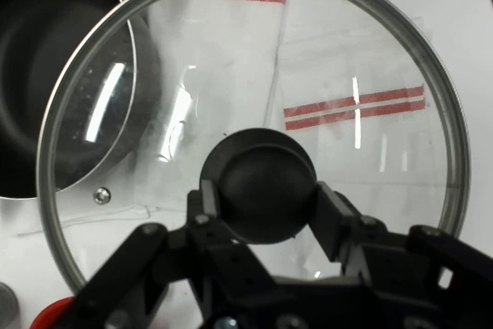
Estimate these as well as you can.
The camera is forty centimetres above the table.
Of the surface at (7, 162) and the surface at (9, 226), the surface at (9, 226) is lower.
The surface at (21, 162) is three centimetres above the table.
